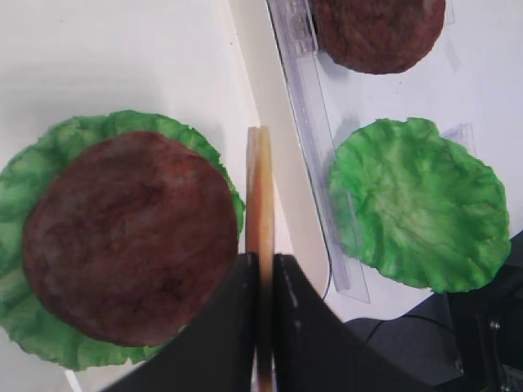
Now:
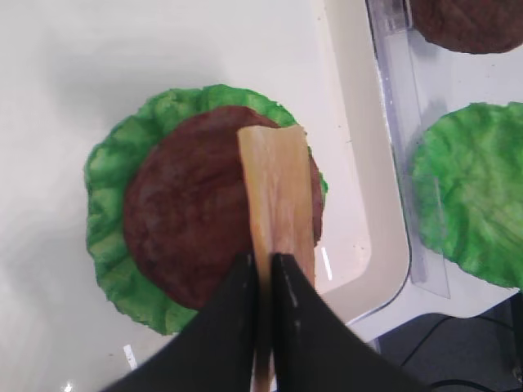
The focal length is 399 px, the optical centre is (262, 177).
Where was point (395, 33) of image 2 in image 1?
[306, 56]
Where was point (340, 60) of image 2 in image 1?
[253, 82]
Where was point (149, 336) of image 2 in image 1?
[65, 372]
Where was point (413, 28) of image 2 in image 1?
[322, 50]
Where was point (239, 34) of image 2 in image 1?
[149, 58]
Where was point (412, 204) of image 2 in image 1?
[331, 216]
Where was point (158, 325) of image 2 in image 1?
[69, 361]
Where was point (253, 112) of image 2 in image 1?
[161, 136]
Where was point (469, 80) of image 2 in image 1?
[378, 97]
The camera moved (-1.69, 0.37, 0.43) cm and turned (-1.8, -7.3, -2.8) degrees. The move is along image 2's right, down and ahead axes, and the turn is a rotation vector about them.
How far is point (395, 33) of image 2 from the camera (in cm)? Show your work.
In image 1: (306, 56)
Lens distortion: small
Without the rotation = (306, 56) rotated by (1.8, 7.3, 2.8) degrees = (366, 43)
Disparity in x = 366 - 395 = -29 px
Pixels from centre = 366 - 262 = 104 px
Depth = (focal length * move right - pixels from centre * move ahead) / disparity = (399 * (-1.69) - 104 * 0.43) / (-29) = (-674.31 - 44.72) / (-29) = -719.03 / (-29) = 24.8 cm
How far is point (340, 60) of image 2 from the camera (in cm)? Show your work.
In image 1: (253, 82)
Lens distortion: small
Without the rotation = (253, 82) rotated by (1.8, 7.3, 2.8) degrees = (309, 69)
Disparity in x = 309 - 340 = -31 px
Pixels from centre = 309 - 262 = 47 px
Depth = (focal length * move right - pixels from centre * move ahead) / disparity = (399 * (-1.69) - 47 * 0.43) / (-31) = (-674.31 - 20.21) / (-31) = -694.52 / (-31) = 22.4 cm
